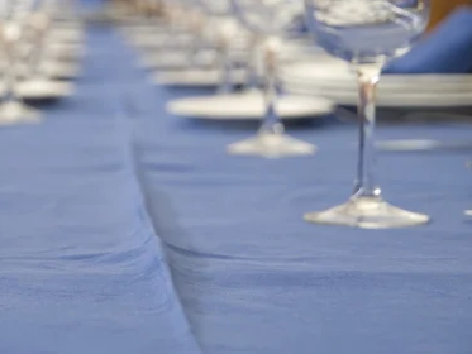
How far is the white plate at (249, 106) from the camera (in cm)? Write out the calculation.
Opposite edges: (165, 106), (334, 103)
True size ≈ 14.3 cm
Size in pixels = √((334 - 165)² + (106 - 103)²) = 169 px
Focal length ≈ 2200 px
Distance = focal length × true size / size in pixels = 2200 × 14.3 / 169 = 186.2 cm
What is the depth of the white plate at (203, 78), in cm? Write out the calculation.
Opposite edges: (148, 77), (246, 77)
True size ≈ 10.6 cm
Size in pixels = 246 - 148 = 98 px
Distance = focal length × true size / size in pixels = 2200 × 10.6 / 98 = 238.0 cm
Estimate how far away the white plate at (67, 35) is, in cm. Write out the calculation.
Opposite edges: (46, 34), (84, 36)
True size ≈ 7.3 cm
Size in pixels = √((84 - 46)² + (36 - 34)²) = 38 px
Distance = focal length × true size / size in pixels = 2200 × 7.3 / 38 = 422.6 cm
